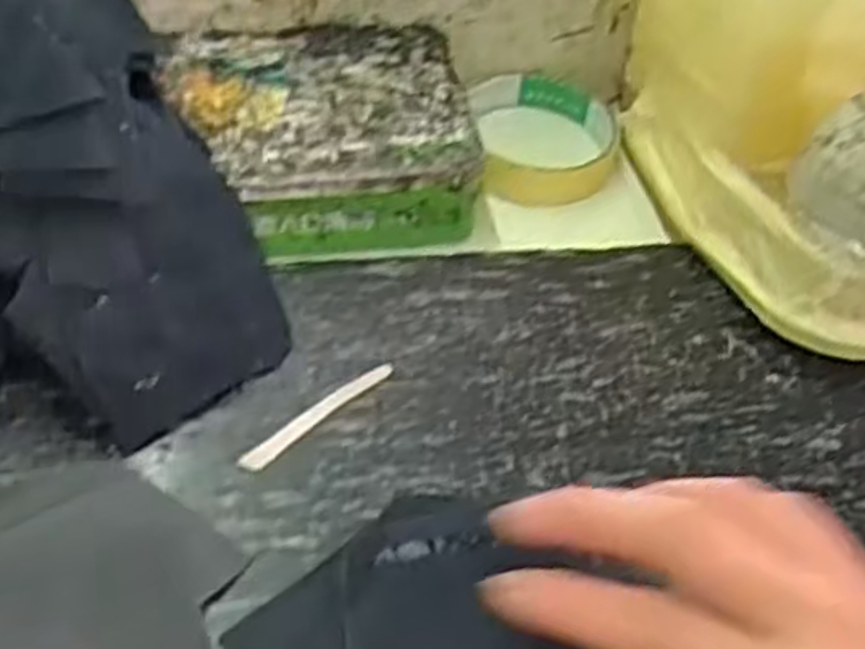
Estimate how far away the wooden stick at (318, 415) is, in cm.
37.7
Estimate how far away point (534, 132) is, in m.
0.51
